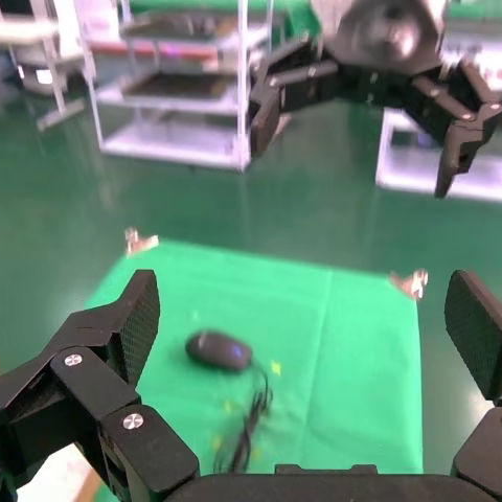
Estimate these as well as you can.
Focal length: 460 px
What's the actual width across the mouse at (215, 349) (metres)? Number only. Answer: 0.048
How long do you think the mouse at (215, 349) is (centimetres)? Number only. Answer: 9.2
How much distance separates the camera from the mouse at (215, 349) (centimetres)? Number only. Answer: 63.9
